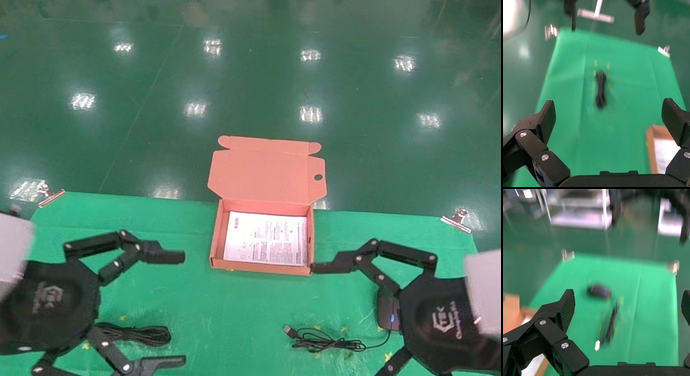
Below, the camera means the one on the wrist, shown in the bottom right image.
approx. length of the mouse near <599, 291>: 9.2 centimetres
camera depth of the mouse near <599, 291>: 60.3 centimetres
